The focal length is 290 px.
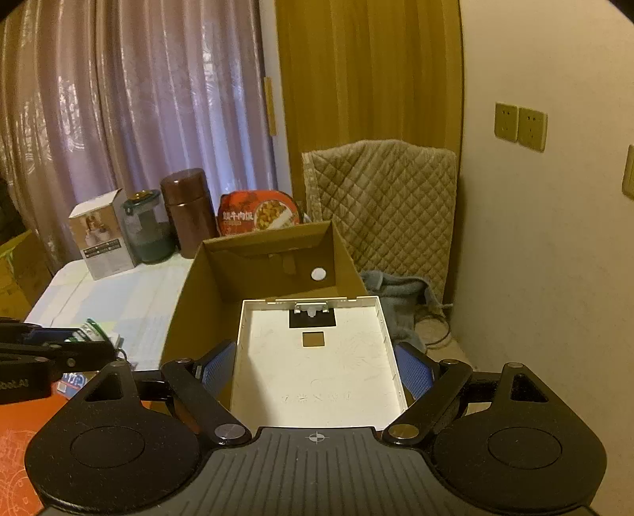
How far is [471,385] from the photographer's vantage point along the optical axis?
0.081 meters

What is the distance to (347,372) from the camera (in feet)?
0.450

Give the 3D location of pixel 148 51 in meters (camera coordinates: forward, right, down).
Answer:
(0.987, -0.836, -1.115)

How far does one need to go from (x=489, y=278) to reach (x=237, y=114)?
4.368 ft

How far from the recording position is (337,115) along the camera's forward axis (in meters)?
0.646

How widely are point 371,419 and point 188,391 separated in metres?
0.081

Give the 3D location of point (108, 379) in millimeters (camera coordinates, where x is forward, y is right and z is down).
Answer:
(71, -63, 32)

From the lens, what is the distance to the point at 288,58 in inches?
21.62

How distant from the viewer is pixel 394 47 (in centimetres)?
56.2

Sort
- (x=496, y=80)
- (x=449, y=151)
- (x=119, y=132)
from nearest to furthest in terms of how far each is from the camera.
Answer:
(x=496, y=80)
(x=449, y=151)
(x=119, y=132)

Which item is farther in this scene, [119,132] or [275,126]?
[119,132]

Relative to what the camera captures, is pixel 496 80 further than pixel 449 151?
No

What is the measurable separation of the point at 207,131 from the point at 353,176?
0.980 metres

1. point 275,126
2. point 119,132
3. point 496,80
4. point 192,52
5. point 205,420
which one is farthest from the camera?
point 119,132

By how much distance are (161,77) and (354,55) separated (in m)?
1.104

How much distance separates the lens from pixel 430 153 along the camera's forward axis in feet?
2.242

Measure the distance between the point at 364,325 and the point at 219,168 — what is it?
1.457 m

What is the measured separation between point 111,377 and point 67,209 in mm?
1933

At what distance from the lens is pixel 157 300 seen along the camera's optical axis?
1.769 feet

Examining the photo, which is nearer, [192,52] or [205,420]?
[205,420]

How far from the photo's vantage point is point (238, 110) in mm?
1300

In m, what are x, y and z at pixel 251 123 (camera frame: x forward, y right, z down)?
(1.336, -0.328, -0.764)

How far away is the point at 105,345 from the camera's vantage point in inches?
5.55
